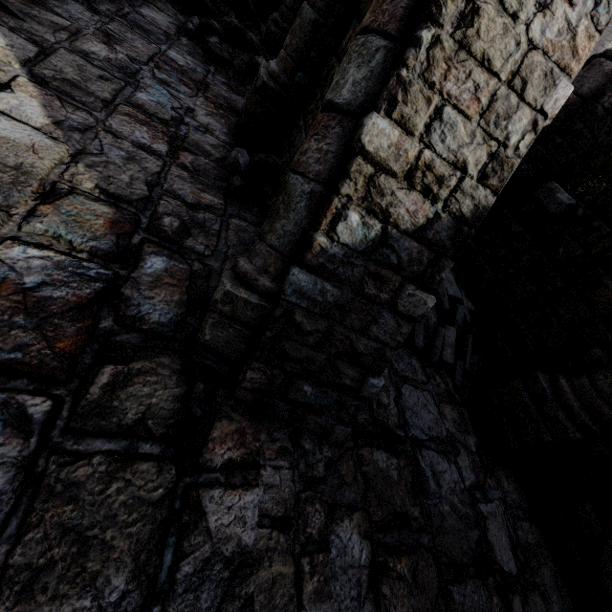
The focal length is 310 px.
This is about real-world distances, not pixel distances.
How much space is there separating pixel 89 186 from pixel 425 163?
11.7 ft

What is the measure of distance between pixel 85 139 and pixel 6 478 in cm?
383

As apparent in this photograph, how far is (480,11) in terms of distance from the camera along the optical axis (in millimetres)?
2186

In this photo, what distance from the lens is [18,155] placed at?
10.4 ft

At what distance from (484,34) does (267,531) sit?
164 inches

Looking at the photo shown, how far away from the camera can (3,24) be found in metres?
4.18

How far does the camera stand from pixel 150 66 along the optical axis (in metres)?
5.83

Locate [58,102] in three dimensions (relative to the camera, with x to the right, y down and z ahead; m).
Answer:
(-3.18, -2.61, 3.93)

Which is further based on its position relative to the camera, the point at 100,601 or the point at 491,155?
the point at 491,155

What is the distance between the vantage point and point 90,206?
10.9ft

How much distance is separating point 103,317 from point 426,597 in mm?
4066

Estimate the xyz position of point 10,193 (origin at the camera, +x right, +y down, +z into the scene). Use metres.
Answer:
(-2.81, -1.07, 2.90)

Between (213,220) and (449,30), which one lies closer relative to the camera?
(449,30)

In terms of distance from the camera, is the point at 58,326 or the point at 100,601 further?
the point at 58,326

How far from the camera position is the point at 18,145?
10.6 feet

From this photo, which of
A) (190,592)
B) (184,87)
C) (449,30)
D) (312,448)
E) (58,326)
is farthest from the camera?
(184,87)

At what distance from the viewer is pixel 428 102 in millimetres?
2338

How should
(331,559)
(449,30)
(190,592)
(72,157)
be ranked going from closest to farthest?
(190,592)
(449,30)
(331,559)
(72,157)

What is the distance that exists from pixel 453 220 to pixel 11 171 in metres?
4.27

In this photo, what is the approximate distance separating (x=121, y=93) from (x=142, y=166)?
177cm

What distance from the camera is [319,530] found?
2.75 metres

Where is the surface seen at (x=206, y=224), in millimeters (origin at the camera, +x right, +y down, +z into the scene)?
(-1373, -1123, 4203)

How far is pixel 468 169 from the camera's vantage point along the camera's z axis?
2.55m
